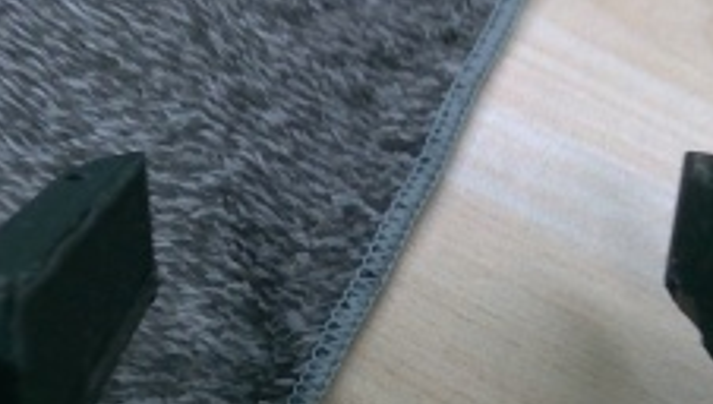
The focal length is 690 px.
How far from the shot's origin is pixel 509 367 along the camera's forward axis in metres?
0.117

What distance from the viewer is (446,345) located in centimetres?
11.9

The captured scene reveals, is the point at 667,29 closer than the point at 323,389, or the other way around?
the point at 323,389

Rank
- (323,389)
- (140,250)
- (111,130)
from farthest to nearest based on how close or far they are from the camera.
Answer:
(111,130), (323,389), (140,250)

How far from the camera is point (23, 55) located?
5.76 inches

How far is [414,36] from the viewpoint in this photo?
0.142 m

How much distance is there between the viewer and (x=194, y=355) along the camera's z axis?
0.121m

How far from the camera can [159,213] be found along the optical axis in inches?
5.17

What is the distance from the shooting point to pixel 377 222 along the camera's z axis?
128mm

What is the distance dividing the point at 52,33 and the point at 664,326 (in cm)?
13.6

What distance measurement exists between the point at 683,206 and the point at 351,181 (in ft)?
0.197

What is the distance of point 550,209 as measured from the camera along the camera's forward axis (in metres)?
0.127

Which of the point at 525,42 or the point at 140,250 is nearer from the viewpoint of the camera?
the point at 140,250

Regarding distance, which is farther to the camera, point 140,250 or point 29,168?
point 29,168

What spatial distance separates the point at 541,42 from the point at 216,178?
0.235 feet

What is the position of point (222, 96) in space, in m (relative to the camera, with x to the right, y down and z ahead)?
(-0.028, -0.022, 0.140)

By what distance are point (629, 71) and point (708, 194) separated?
0.058 m

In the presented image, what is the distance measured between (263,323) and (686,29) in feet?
0.338

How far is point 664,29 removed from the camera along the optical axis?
0.139 m

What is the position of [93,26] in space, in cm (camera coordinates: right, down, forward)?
(-5.8, -3.9, 14.8)

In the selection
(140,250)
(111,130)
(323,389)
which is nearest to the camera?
(140,250)

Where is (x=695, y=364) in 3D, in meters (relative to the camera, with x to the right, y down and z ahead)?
(0.056, 0.027, 0.116)
